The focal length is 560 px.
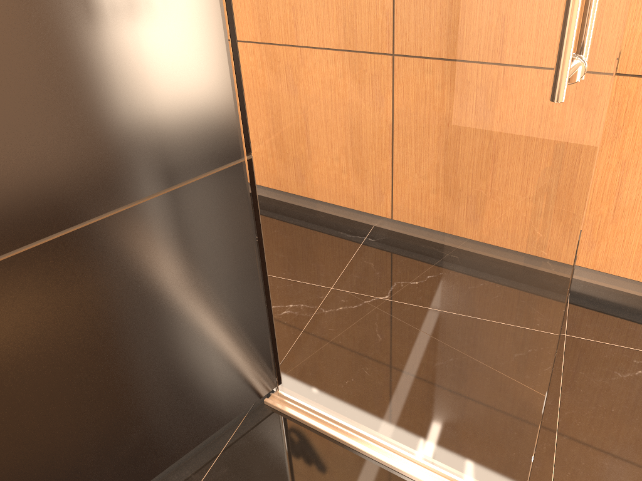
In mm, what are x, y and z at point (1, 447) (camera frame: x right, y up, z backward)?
(-746, -484, -1298)

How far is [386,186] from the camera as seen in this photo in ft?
4.26

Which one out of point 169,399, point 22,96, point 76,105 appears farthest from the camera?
point 169,399

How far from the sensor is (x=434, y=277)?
1.34 meters

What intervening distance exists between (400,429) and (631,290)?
136 centimetres

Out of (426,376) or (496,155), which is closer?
(496,155)

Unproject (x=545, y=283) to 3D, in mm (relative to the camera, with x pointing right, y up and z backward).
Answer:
(475, -91, -1180)

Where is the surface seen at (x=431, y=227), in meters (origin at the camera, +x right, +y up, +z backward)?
(0.25, 0.03, -1.28)

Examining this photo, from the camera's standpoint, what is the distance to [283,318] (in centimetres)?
177

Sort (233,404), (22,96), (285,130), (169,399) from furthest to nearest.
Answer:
(233,404) → (169,399) → (285,130) → (22,96)

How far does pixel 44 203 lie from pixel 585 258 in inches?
83.3

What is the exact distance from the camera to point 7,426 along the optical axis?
129 centimetres

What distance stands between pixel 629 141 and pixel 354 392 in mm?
1392

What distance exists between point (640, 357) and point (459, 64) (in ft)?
5.17

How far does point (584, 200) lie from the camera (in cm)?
105

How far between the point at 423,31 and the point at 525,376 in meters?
0.83

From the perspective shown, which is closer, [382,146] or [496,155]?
[496,155]

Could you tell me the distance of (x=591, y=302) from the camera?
7.77 feet

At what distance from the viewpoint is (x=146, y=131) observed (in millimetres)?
1295

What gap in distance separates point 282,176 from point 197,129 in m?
0.25

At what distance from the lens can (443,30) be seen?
1053 mm

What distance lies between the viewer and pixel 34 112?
1.11 meters

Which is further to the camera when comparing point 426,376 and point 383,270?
point 426,376
